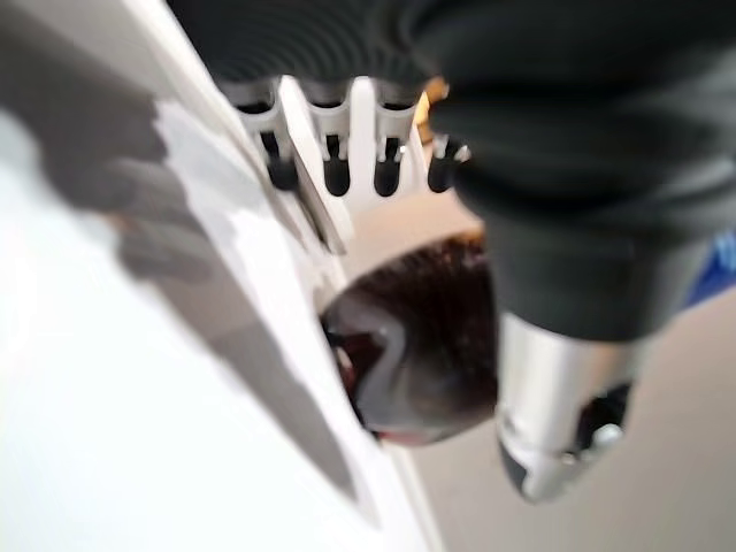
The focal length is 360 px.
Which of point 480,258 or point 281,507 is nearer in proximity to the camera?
point 281,507

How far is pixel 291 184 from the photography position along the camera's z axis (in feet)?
0.52

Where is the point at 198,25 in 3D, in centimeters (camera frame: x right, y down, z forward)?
(-3.2, -4.8, 6.5)

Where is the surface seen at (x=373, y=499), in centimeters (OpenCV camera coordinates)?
(-0.1, 9.6, 17.1)

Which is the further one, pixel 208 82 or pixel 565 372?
pixel 208 82

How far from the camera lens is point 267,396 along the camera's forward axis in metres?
0.10

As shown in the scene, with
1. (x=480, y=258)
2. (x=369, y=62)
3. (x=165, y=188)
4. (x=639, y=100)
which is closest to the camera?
(x=639, y=100)

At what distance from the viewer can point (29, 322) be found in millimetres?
45

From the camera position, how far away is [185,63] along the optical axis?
0.419ft

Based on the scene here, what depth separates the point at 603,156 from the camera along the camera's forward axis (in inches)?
1.91

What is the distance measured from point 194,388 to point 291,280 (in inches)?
3.63

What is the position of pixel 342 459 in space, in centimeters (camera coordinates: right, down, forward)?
(-1.3, 6.6, 14.6)

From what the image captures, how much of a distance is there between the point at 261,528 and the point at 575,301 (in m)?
0.08

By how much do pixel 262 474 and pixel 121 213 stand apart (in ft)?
0.21

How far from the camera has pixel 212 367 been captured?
8.0 cm

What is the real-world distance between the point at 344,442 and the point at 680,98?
15.1cm

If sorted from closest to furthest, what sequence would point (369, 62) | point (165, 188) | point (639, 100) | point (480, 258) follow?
point (639, 100)
point (369, 62)
point (165, 188)
point (480, 258)

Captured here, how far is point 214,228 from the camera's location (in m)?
0.11

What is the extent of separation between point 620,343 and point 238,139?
6.40 inches

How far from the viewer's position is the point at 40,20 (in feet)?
0.20

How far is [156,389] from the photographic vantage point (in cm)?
6.3

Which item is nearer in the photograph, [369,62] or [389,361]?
[369,62]

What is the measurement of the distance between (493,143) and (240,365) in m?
0.08
